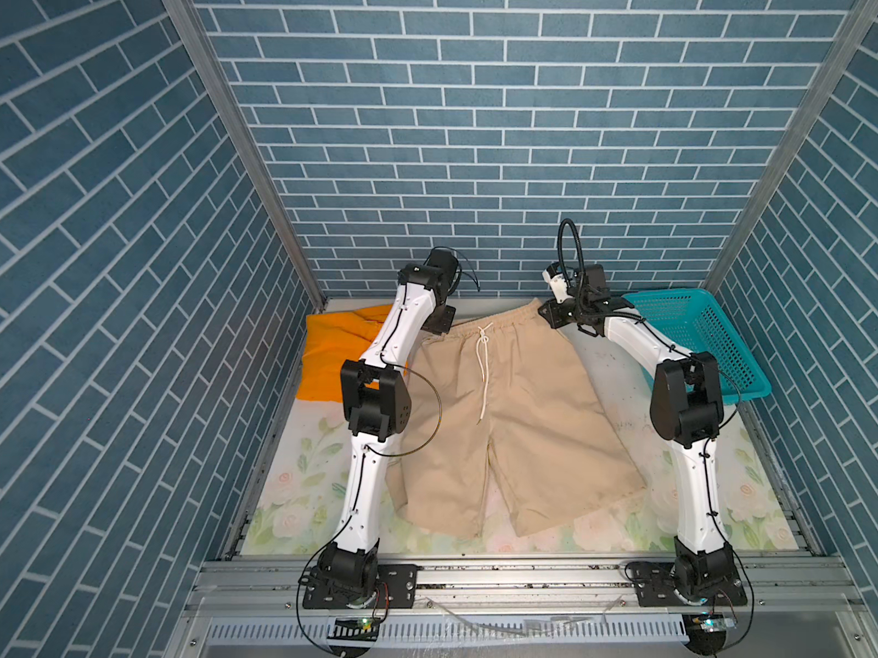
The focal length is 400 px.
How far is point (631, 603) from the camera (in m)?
0.743
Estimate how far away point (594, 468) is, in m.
0.916
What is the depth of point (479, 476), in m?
0.878
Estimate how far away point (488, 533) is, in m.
0.816
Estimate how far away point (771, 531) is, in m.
0.821
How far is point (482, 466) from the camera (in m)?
0.883
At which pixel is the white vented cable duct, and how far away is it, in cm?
(410, 630), 71.2 cm
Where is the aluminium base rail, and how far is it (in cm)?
(464, 608), 73.8 cm
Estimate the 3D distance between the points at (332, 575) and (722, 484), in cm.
79.6
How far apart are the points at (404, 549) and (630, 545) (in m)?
0.450
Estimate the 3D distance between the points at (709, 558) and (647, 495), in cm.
21.9
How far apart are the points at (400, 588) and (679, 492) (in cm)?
52.8
